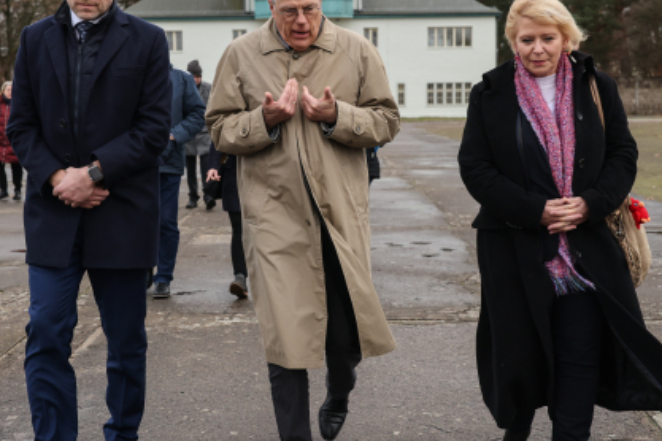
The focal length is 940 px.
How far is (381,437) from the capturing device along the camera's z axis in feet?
13.5

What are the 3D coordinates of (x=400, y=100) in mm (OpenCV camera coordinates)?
(4535, -7790, 60952)

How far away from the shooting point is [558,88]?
3.43 m

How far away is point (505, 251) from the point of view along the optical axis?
3.44m

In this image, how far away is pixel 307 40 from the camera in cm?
370

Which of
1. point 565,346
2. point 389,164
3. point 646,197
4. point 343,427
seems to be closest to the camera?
point 565,346

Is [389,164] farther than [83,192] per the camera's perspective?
Yes

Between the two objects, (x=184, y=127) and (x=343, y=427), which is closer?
(x=343, y=427)

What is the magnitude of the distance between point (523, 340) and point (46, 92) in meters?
2.00

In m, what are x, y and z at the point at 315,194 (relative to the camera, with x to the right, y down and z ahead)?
(-0.06, -0.10, 3.62)

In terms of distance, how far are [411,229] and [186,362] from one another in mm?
5831

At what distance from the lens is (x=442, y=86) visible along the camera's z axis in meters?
60.6

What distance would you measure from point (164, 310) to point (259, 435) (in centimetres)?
278

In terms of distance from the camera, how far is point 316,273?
3.63 metres

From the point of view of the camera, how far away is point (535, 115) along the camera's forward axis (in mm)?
3413

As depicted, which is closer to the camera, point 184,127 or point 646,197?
point 184,127

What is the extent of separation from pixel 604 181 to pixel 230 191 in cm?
386

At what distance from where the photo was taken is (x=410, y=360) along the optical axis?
5305 mm

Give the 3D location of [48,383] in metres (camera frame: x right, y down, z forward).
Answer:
(-1.04, 0.60, 3.42)

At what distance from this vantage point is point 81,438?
414 cm

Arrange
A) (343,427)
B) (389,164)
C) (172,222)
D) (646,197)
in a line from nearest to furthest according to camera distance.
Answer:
(343,427)
(172,222)
(646,197)
(389,164)

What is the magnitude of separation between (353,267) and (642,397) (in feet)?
3.77

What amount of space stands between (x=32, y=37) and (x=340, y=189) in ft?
4.31
